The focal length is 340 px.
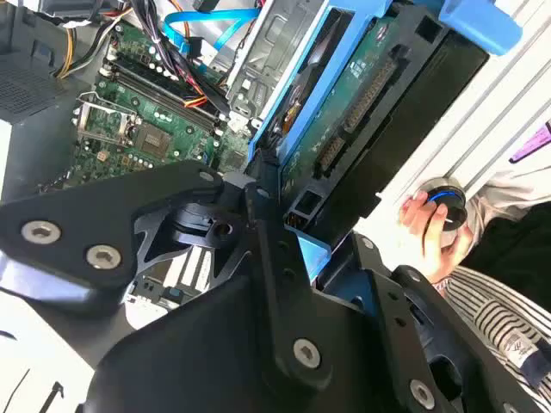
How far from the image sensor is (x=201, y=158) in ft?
1.534

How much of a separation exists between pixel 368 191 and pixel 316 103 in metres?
0.040

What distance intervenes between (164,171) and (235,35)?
0.359 metres

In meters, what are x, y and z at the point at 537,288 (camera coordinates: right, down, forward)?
(0.548, 0.174, 0.701)

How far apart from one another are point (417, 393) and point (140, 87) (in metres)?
0.439

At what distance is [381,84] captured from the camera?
0.097 metres

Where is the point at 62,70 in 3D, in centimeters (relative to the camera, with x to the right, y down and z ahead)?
(-24.9, -15.9, 39.7)

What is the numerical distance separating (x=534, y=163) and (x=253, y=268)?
76.8 cm

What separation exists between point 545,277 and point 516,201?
164 mm

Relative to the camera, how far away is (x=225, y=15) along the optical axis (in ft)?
0.992

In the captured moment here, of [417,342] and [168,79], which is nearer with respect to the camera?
[417,342]

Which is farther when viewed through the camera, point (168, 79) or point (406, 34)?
point (168, 79)

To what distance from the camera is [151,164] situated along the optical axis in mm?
474

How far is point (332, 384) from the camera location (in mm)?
66

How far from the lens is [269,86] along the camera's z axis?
0.939 feet

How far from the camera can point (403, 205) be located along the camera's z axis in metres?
0.522

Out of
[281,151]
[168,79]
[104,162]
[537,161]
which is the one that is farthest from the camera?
[537,161]

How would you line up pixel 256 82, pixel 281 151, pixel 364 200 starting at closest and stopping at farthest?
pixel 364 200 → pixel 281 151 → pixel 256 82

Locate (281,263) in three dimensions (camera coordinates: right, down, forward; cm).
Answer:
(0.2, 1.4, 8.3)

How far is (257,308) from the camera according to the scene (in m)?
0.073

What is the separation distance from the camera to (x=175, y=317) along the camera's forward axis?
0.065m

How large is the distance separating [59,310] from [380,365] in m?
0.065

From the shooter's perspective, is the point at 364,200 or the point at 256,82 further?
the point at 256,82
